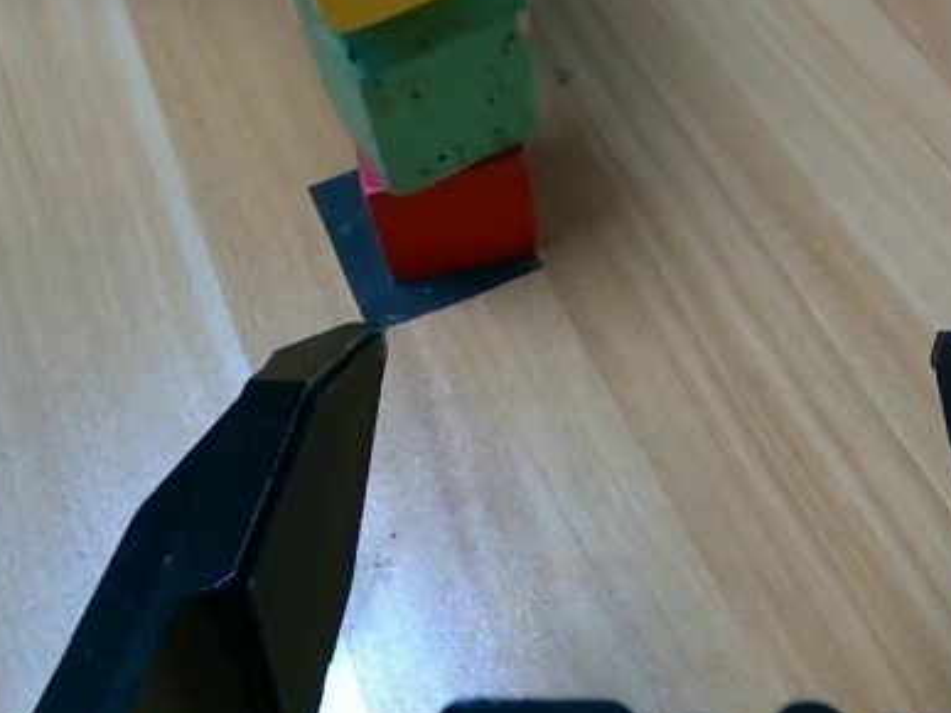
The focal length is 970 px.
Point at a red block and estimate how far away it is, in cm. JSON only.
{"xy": [450, 212], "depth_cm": 23.5}
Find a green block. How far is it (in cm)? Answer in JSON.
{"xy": [423, 82], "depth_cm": 19.8}
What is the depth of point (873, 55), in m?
0.29
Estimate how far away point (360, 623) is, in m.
0.21
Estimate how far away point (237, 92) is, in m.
0.29
